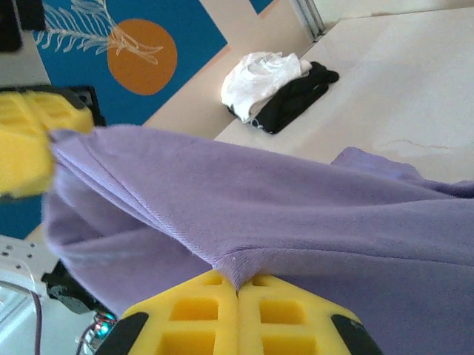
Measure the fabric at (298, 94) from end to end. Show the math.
Physical size: about 17.9 cm
Opposite edges: (259, 128), (327, 69)
Apparent size = sqrt((327 - 259)^2 + (128 - 69)^2) = 90 px
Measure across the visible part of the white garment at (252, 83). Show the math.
Physical size: about 17.0 cm
Opposite edges: (227, 105), (284, 57)
Apparent size = sqrt((284 - 227)^2 + (105 - 57)^2) = 75 px
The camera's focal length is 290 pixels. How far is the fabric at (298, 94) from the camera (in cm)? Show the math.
Distance = focal length * physical size / apparent size = 290 * 17.9 / 90 = 57.7 cm
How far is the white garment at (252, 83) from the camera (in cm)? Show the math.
Distance = focal length * physical size / apparent size = 290 * 17.0 / 75 = 65.7 cm
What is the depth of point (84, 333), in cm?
51.4
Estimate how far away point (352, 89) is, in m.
0.534
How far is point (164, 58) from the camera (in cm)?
68.5
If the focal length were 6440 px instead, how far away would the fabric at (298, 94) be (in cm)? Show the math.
Distance = focal length * physical size / apparent size = 6440 * 17.9 / 90 = 1280.8 cm
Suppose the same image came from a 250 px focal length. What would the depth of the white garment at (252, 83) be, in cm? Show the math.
Distance = focal length * physical size / apparent size = 250 * 17.0 / 75 = 56.7 cm
